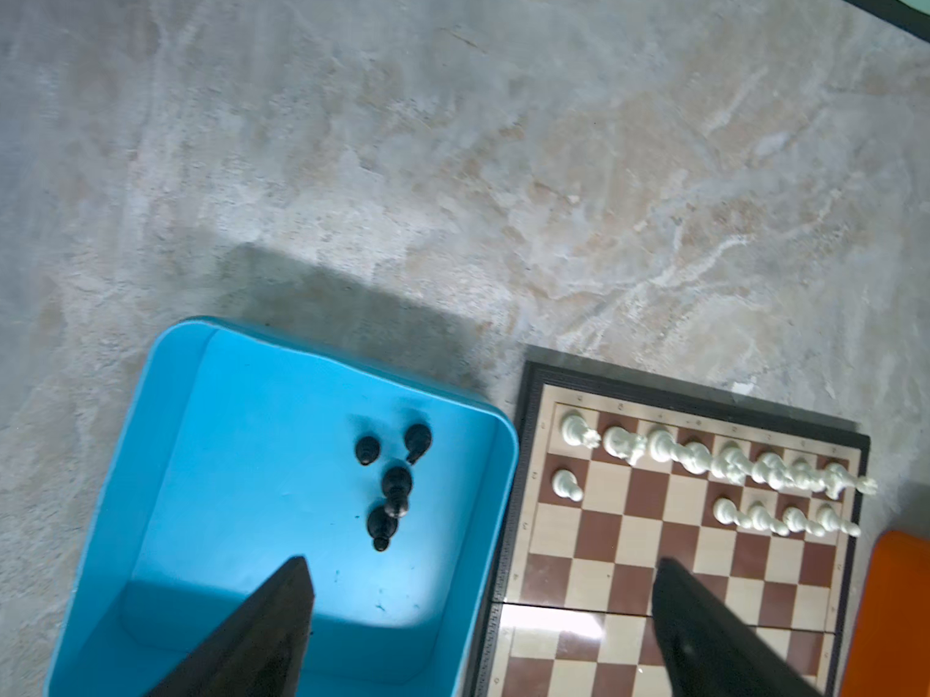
Is the white pawn located at <565, 484> currently positioned left of the claw? Format: JSON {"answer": false}
Which way, up or down in the image, would the board located at <569, 639> have to slide to end up at the black pawn located at <418, 438>? Format: JSON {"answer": "up"}
In image coordinates, must the board located at <569, 639> move up or down to reach the blue tray located at <238, 486>? Format: JSON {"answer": "up"}
Against the white pawn located at <565, 484>, is the board located at <569, 639> down or up in the picture? Format: JSON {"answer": "down"}
In which horizontal direction in the image should the gripper be moved to increase its clearance from the board located at <569, 639>? Format: JSON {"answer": "left"}
What lateral direction should the gripper take to retreat from the black pawn located at <418, 438>? Format: JSON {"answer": "right"}
Seen in the photo, is the blue tray located at <238, 486> positioned left or right of the black pawn located at <418, 438>? Format: JSON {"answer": "left"}
